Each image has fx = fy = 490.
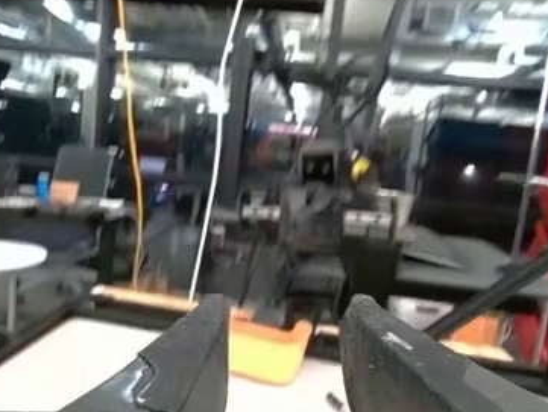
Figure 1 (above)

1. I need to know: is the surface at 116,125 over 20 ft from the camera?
no
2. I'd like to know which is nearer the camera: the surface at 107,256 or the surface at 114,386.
the surface at 114,386
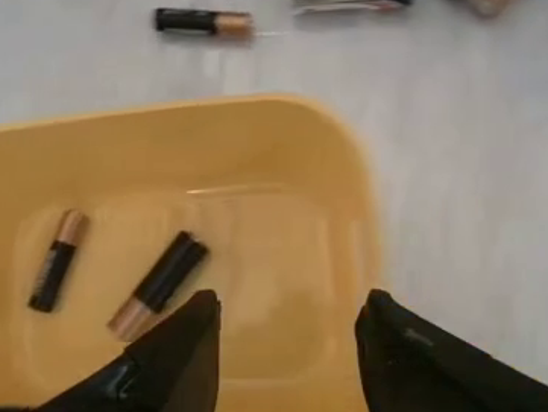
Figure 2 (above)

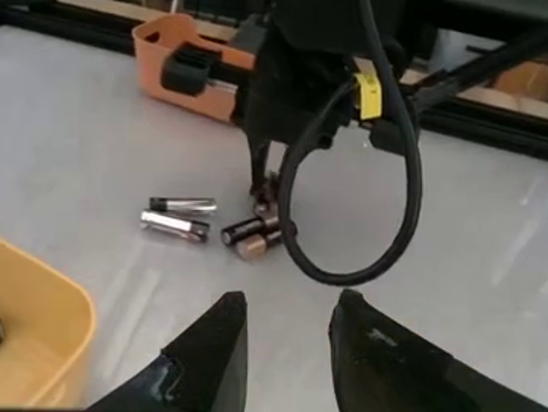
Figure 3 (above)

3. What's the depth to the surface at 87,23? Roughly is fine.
about 2 ft
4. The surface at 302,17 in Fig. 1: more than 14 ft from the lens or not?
no
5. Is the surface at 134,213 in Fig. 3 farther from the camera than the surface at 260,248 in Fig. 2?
yes
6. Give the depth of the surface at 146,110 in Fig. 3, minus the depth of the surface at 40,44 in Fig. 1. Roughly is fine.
-10 ft
